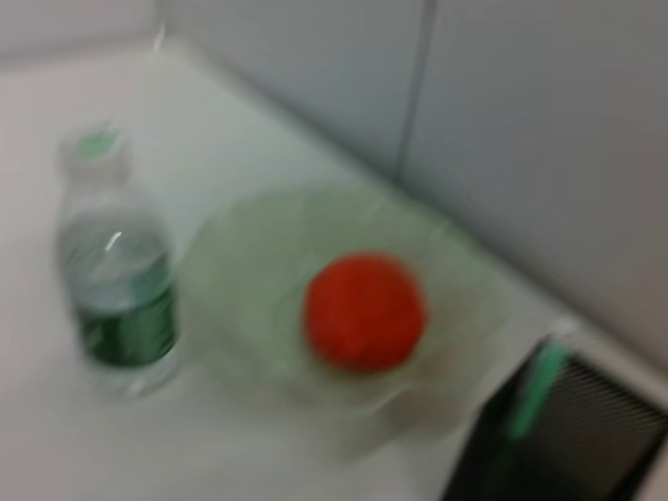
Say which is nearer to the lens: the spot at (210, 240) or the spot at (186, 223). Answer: Weighing the spot at (210, 240) against the spot at (186, 223) for camera distance, the nearer is the spot at (210, 240).
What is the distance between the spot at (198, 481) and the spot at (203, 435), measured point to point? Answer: As the crow flies, the spot at (198, 481) to the spot at (203, 435) is 3.0 centimetres.
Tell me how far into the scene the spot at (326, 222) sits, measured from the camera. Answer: The z-distance from the camera to the spot at (326, 222) is 50.1 centimetres.
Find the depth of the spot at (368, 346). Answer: From the lens, the spot at (368, 346) is about 39.3 centimetres away.
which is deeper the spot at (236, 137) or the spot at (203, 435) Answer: Of the spot at (236, 137) and the spot at (203, 435), the one farther from the camera is the spot at (236, 137).
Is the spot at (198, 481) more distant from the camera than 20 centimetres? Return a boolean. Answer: True
